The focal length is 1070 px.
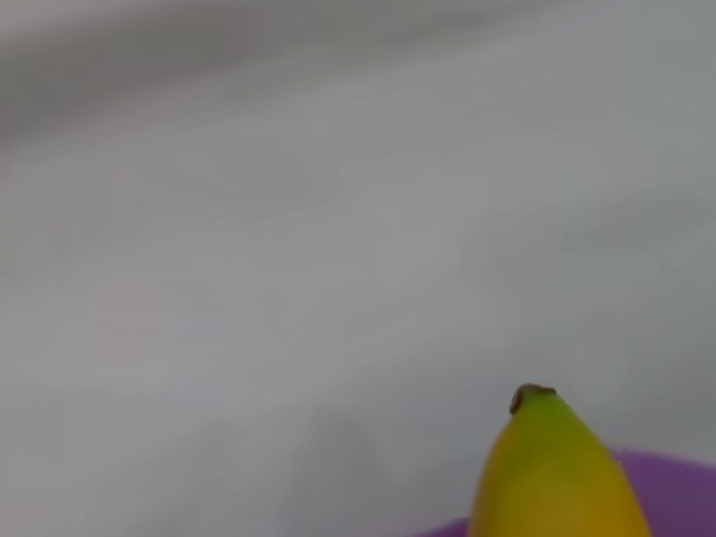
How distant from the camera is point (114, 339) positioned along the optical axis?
1.083 feet

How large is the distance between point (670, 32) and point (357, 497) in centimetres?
26.0

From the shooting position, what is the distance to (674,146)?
1.350ft

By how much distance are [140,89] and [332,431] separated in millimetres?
160

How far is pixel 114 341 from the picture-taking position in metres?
0.329

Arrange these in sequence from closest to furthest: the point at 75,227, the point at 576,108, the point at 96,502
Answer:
the point at 96,502 < the point at 75,227 < the point at 576,108

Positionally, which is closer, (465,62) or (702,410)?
(702,410)

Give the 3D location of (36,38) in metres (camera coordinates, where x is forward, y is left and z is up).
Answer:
(0.413, 0.123, 0.088)

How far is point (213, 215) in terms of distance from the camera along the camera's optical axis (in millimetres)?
366

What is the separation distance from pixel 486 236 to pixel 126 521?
155 mm

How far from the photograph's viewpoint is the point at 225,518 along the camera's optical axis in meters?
0.297

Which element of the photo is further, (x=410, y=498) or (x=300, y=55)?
(x=300, y=55)

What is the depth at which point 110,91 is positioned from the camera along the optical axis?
0.399m

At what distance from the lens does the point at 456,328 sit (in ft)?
1.133

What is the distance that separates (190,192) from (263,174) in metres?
0.027

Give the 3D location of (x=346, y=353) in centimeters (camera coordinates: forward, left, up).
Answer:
(33.5, 0.4, -2.7)

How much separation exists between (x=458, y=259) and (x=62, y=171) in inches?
5.50

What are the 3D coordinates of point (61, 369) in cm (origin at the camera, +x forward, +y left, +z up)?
(32.1, 8.9, -3.0)

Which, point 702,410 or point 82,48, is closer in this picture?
point 702,410

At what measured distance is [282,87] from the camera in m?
0.410

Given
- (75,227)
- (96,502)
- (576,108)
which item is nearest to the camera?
(96,502)

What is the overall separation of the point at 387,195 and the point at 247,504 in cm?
12.8

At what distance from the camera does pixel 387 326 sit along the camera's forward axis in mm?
343
